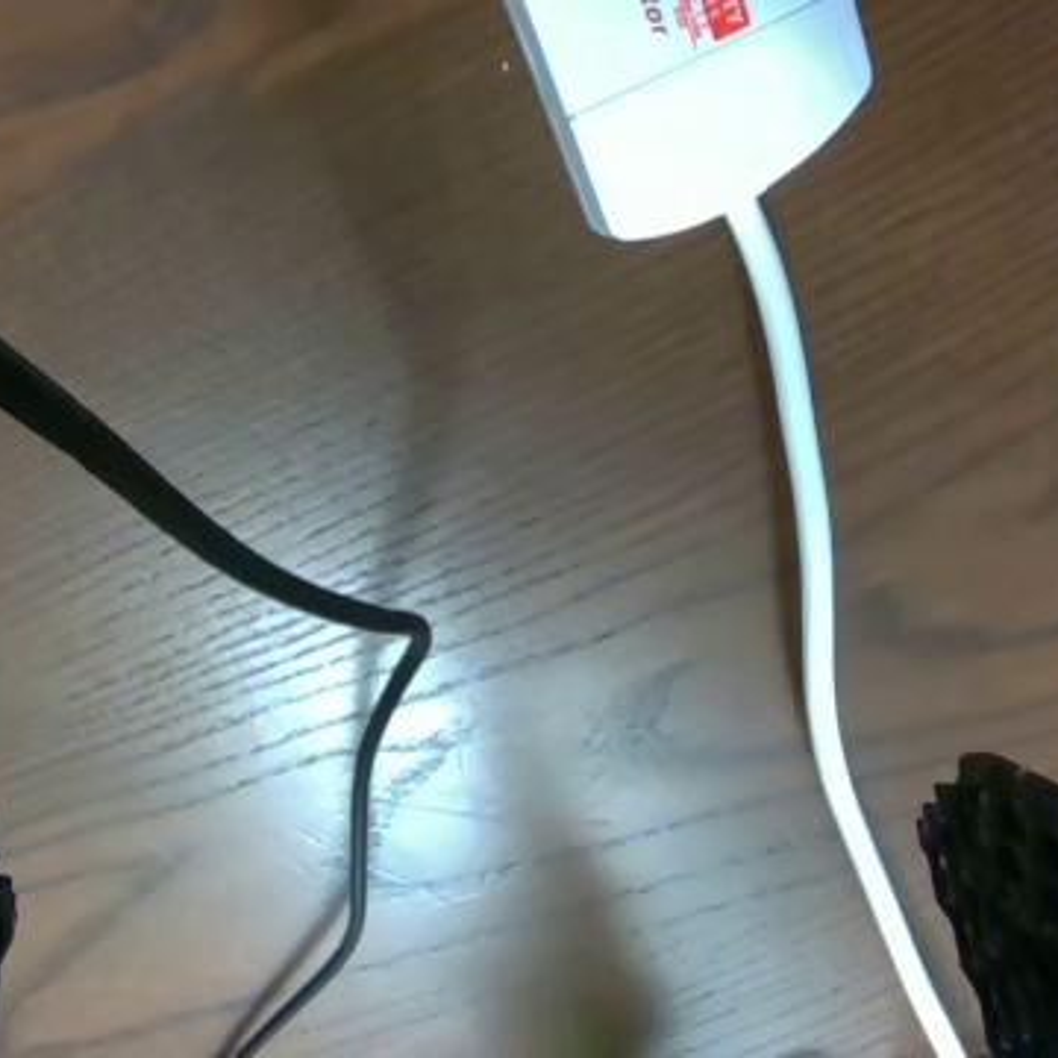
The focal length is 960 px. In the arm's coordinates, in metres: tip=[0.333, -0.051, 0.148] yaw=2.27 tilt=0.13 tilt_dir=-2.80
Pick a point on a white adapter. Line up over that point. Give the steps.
White adapter: at (703, 89)
Spot straight below the gripper: (404, 475)
Gap right in the picture ≈ 0.060 m
Gap up in the picture ≈ 0.088 m
Picture right, in the arm's axes = (cos(yaw), sin(yaw)) = (cos(2.27), sin(2.27)) = (-0.644, 0.765)
Picture up, in the arm's axes = (-sin(yaw), cos(yaw)) = (-0.765, -0.644)
Move = gap right * picture right + gap up * picture up = 0.060 * (-0.644, 0.765) + 0.088 * (-0.765, -0.644) = (-0.106, -0.011) m
Goal = tip + move = (0.333, -0.051) + (-0.106, -0.011) = (0.227, -0.062) m
Distance to move = sqrt((-0.106)^2 + (-0.011)^2) = 0.107 m
Lined up before moving (within 0.02 m)? 0.107 >= 0.02, so no
